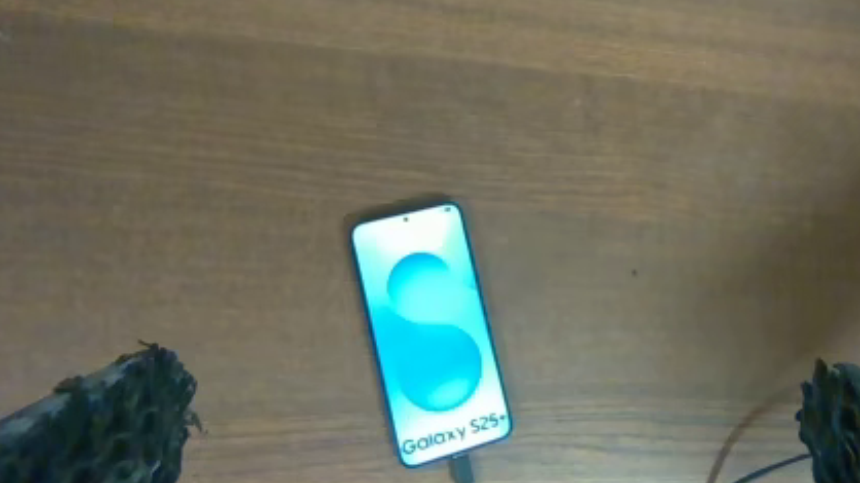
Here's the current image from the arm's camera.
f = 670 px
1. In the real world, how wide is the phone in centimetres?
7.4 centimeters
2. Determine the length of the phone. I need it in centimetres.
15.9 centimeters
